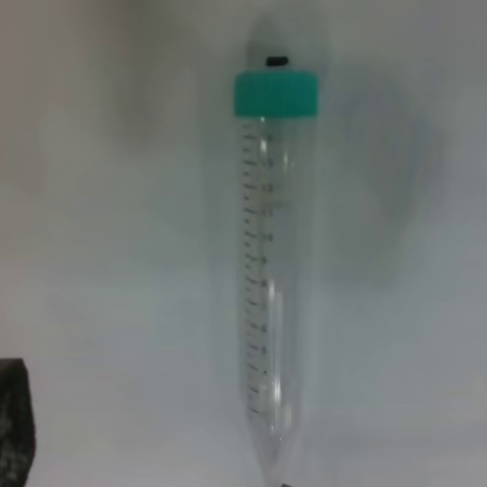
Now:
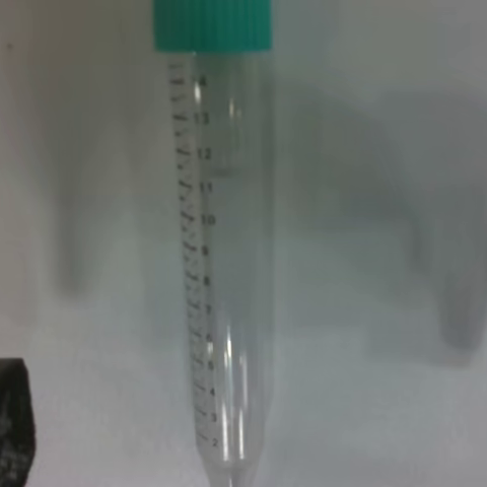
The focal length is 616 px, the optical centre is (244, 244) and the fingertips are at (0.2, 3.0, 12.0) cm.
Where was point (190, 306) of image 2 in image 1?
[248, 304]
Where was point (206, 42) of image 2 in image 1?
[273, 110]
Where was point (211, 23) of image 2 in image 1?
[281, 98]
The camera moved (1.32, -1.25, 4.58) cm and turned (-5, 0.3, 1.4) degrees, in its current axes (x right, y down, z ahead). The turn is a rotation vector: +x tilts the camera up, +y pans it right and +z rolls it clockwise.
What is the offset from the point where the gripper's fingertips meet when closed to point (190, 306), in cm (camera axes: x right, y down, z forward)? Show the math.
Same point in image 1: (248, 304)
Lens distortion: small
Corrected for the turn = (248, 304) rotated by (5, -0.3, -1.4) degrees = (246, 250)
Disparity in x = 246 - 190 = 56 px
Pixels from centre = 246 - 244 = 2 px
Depth = (focal length * move right - pixels from centre * move ahead) / disparity = (616 * 1.32 - 2 * 4.58) / 56 = (813.12 - 9.16) / 56 = 803.96 / 56 = 14.4 cm
Right of the camera = (x - centre x) * depth / focal length = (190 - 244) * 14.4 / 616 = -1.3 cm
Down from the camera = (y - centre y) * depth / focal length = (306 - 244) * 14.4 / 616 = 1.4 cm
Offset = (right, down, depth) - fingertips = (-1.3, 1.4, 14.4) - (0.2, 3.0, 12.0) = (-1.5, -1.6, 2.4) cm
Is that point where the fingertips would close? no
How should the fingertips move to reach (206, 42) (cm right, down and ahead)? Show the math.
Same point in image 1: (273, 110)
Lens distortion: small
Corrected for the turn = (273, 110) rotated by (5, -0.3, -1.4) degrees = (266, 52)
Disparity in x = 266 - 206 = 60 px
Pixels from centre = 266 - 244 = 22 px
Depth = (focal length * move right - pixels from centre * move ahead) / disparity = (616 * 1.32 - 22 * 4.58) / 60 = (813.12 - 100.76) / 60 = 712.36 / 60 = 11.9 cm
Right of the camera = (x - centre x) * depth / focal length = (206 - 244) * 11.9 / 616 = -0.7 cm
Down from the camera = (y - centre y) * depth / focal length = (42 - 244) * 11.9 / 616 = -3.9 cm
Offset = (right, down, depth) - fingertips = (-0.7, -3.9, 11.9) - (0.2, 3.0, 12.0) = (-0.9, -6.9, -0.1) cm
Is that point where the fingertips would close? no
